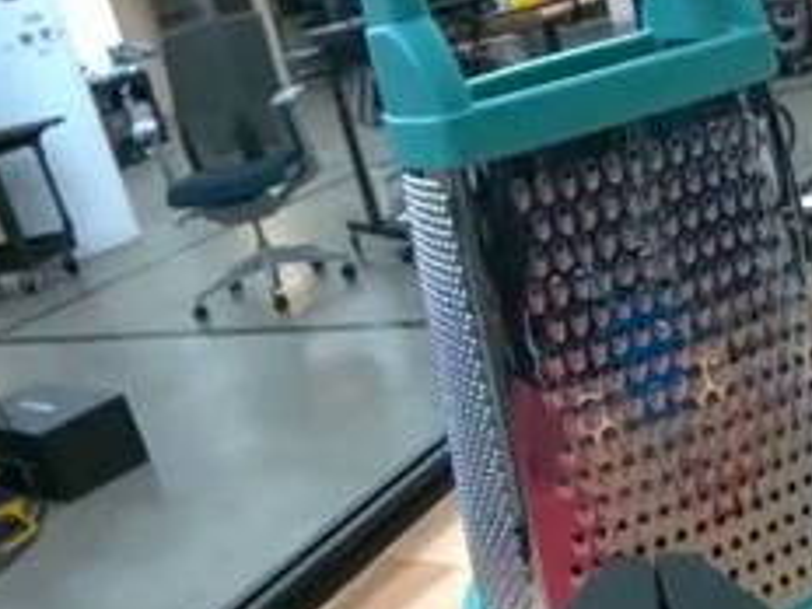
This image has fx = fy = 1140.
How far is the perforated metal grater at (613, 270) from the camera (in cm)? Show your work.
Actual size ≈ 11.7 cm
Opposite edges: (428, 314), (803, 227)
Size in pixels = √((803 − 428)² + (314 − 227)²) = 385 px
Depth = focal length × actual size / size in pixels = 1140 × 11.7 / 385 = 34.6 cm
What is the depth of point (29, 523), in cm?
283.3
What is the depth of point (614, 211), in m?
0.320
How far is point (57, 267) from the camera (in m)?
5.353
